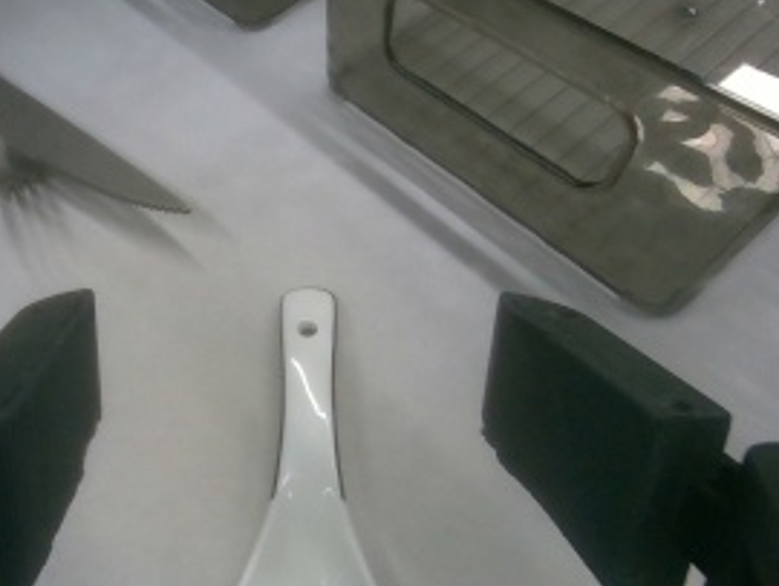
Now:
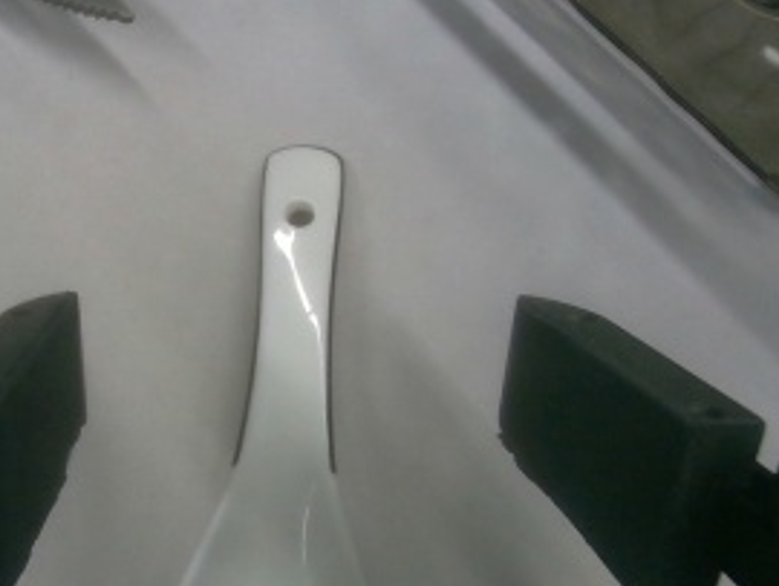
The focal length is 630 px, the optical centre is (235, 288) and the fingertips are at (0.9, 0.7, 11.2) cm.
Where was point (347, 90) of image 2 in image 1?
[335, 252]
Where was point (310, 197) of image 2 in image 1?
[313, 318]
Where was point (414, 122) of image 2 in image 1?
[382, 270]
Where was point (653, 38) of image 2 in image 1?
[532, 212]
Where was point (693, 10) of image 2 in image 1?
[553, 194]
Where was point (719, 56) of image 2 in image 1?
[576, 220]
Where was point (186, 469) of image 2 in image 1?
[234, 512]
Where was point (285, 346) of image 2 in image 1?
[303, 411]
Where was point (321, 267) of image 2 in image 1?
[324, 361]
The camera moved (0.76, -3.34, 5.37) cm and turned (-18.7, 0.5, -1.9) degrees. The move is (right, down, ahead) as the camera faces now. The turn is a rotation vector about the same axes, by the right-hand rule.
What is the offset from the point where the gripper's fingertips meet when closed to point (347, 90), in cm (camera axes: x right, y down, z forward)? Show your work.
In image 1: (335, 252)
Lens distortion: small
Corrected for the turn = (335, 252) rotated by (18.7, -0.5, 1.9) degrees = (341, 38)
Shift in y = 38 - 90 = -52 px
Pixels from centre = 38 - 288 = -250 px
Depth = (focal length × move down - pixels from centre × move ahead) / shift = (630 × (-3.34) - (-250) × 5.37) / (-52) = (-2104.2 - (-1342.5)) / (-52) = -761.7 / (-52) = 14.6 cm
Right of the camera = (x - centre x) × depth / focal length = (347 - 235) × 14.6 / 630 = 2.6 cm
Down from the camera = (y - centre y) × depth / focal length = (90 - 288) × 14.6 / 630 = -4.6 cm
Offset = (right, down, depth) - fingertips = (2.6, -4.6, 14.6) - (0.9, 0.7, 11.2) = (1.7, -5.3, 3.4) cm
Between the fingers? no
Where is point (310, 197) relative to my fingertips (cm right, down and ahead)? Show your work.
In image 1: (313, 318)
Lens distortion: small
Corrected for the turn = (313, 318) rotated by (18.7, -0.5, 1.9) degrees = (313, 110)
Shift in y = 110 - 197 = -87 px
Pixels from centre = 110 - 288 = -178 px
Depth = (focal length × move down - pixels from centre × move ahead) / shift = (630 × (-3.34) - (-178) × 5.37) / (-87) = (-2104.2 - (-955.86)) / (-87) = -1148.34 / (-87) = 13.2 cm
Right of the camera = (x - centre x) × depth / focal length = (310 - 235) × 13.2 / 630 = 1.6 cm
Down from the camera = (y - centre y) × depth / focal length = (197 - 288) × 13.2 / 630 = -1.9 cm
Offset = (right, down, depth) - fingertips = (1.6, -1.9, 13.2) - (0.9, 0.7, 11.2) = (0.7, -2.6, 2.0) cm
Between the fingers? no
